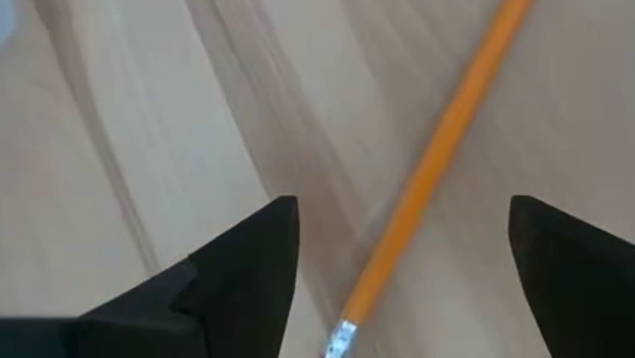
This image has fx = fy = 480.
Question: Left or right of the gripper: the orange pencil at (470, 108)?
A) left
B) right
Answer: B) right

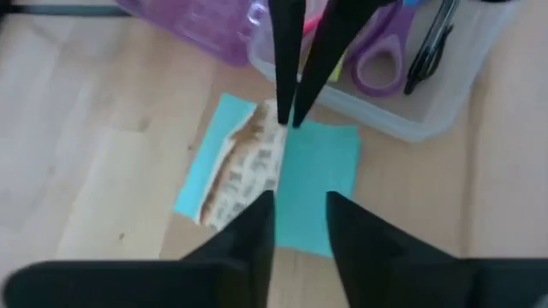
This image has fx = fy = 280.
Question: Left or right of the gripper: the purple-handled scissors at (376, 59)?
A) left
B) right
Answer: B) right

